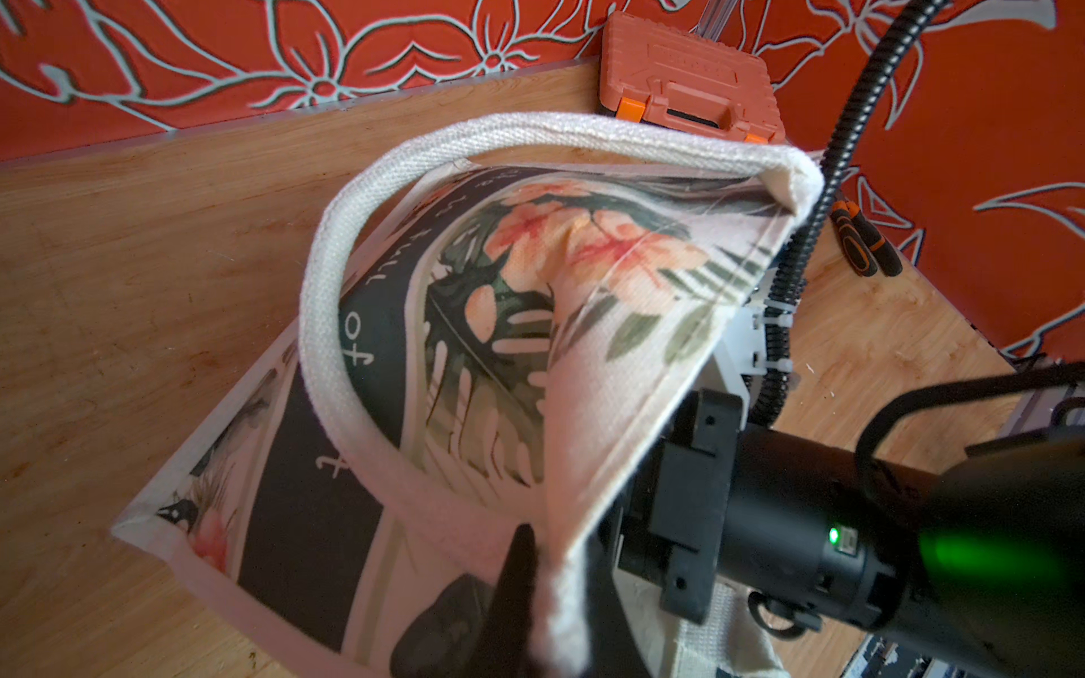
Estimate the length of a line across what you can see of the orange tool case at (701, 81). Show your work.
Actual size: about 26.6 cm
Edge pixels: (601, 61), (774, 96)
Apparent size = sqrt((774 - 601)^2 + (96 - 61)^2) = 177 px
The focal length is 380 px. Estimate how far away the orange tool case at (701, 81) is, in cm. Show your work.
Depth = focal length * actual size / apparent size = 380 * 26.6 / 177 = 57.1 cm
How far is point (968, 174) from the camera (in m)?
0.538
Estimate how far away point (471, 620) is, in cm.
12.3
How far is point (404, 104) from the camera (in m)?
0.470
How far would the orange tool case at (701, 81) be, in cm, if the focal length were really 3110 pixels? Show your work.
Depth = focal length * actual size / apparent size = 3110 * 26.6 / 177 = 467.4 cm
